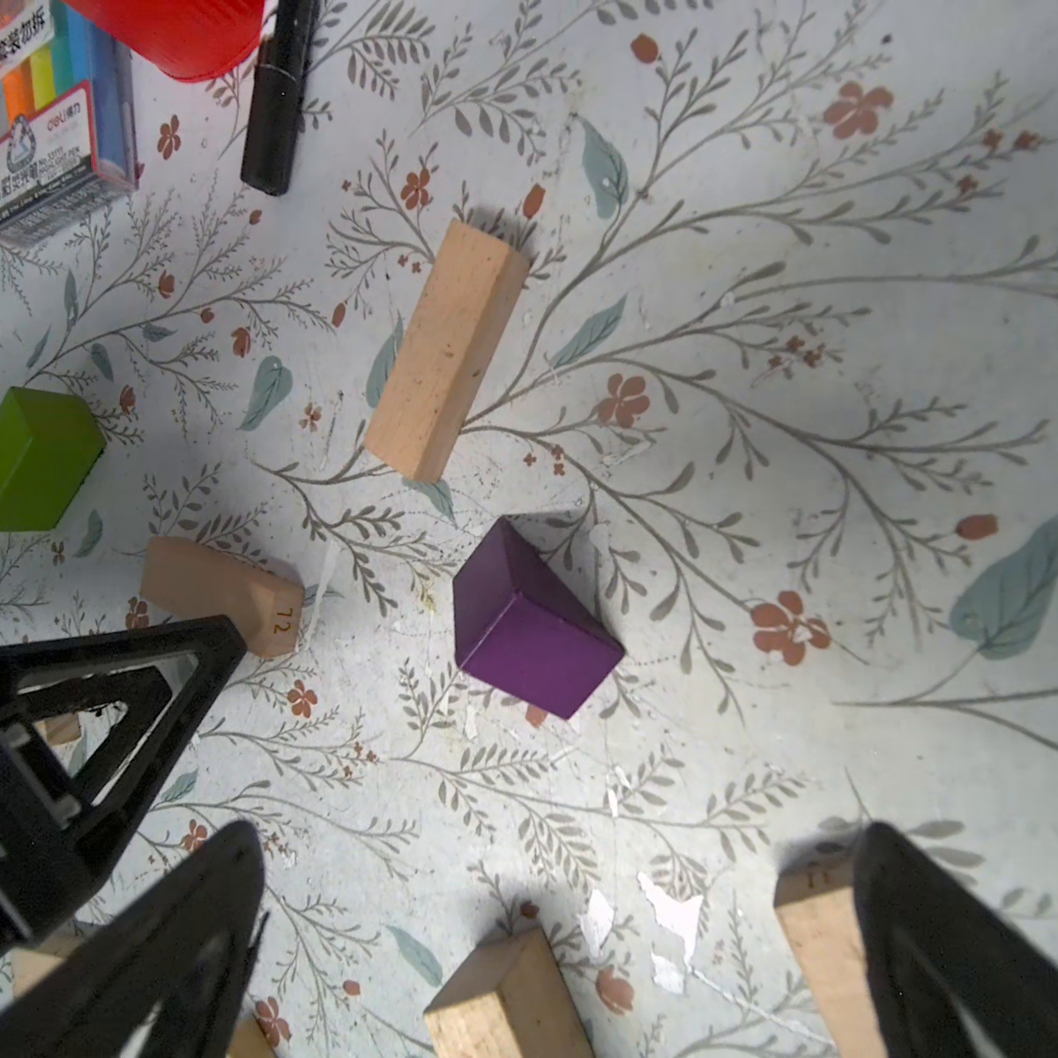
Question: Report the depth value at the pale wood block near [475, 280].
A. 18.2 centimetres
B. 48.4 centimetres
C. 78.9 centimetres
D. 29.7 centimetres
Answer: A.

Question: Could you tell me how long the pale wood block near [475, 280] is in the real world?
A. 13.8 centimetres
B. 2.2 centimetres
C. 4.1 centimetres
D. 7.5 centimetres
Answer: D.

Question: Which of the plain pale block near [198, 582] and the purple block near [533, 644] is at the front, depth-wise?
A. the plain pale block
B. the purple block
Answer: B.

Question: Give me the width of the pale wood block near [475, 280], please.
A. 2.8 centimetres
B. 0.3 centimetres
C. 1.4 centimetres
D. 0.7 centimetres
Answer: A.

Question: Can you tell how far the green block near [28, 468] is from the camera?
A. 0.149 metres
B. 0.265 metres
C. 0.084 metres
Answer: B.

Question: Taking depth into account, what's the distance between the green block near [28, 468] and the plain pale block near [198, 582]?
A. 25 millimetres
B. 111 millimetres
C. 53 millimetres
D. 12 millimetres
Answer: B.

